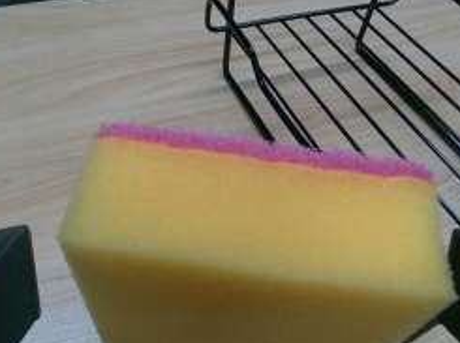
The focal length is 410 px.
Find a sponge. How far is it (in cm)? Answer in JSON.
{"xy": [254, 248], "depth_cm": 7.1}
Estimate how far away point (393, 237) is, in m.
0.073
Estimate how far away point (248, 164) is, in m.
0.081
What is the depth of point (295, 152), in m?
0.083
